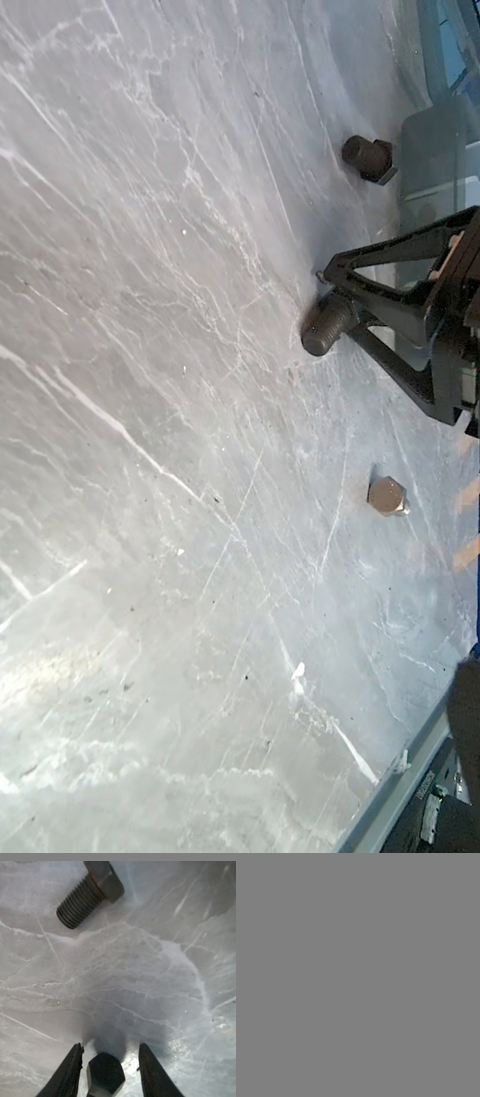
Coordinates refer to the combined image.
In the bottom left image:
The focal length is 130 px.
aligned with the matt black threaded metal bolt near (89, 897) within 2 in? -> No
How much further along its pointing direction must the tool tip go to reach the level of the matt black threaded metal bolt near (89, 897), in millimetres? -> 22 mm
